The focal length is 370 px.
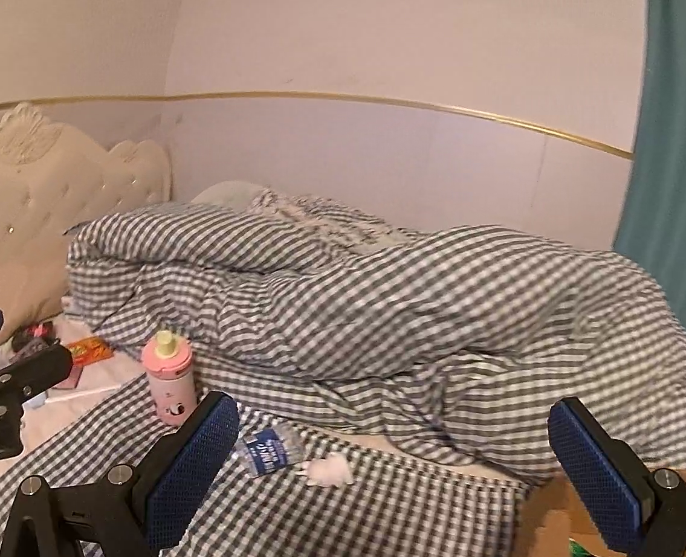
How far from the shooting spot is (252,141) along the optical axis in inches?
58.25

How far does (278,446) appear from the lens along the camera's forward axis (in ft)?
1.59

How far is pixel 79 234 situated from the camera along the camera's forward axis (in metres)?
0.62

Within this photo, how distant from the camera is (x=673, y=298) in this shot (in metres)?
1.07

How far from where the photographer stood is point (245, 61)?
139.1 centimetres

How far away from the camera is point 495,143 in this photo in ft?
3.75

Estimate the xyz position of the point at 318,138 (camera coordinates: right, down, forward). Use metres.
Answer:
(-0.106, -0.538, 1.376)

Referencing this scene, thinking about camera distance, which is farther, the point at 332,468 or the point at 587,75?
the point at 587,75

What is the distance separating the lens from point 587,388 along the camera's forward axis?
1.375 feet

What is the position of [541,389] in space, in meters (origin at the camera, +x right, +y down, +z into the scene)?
(0.265, 0.152, 0.437)

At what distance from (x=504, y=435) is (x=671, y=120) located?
4.337 feet

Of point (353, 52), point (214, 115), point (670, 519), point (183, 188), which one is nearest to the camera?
point (670, 519)

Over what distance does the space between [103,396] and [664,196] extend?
1761 millimetres

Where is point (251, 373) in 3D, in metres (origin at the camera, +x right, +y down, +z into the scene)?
(-0.163, 0.163, 0.623)

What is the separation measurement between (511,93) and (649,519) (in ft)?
4.36

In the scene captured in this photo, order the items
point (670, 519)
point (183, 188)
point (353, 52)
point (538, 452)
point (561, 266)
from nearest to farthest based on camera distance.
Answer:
point (670, 519) < point (538, 452) < point (561, 266) < point (353, 52) < point (183, 188)

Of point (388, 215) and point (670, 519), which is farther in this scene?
point (388, 215)

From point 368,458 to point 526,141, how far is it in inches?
43.59

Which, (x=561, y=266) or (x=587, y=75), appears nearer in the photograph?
(x=561, y=266)

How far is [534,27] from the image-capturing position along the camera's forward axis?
951 millimetres

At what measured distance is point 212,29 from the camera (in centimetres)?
140.0

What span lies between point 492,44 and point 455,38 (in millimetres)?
131

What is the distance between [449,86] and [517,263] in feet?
3.08
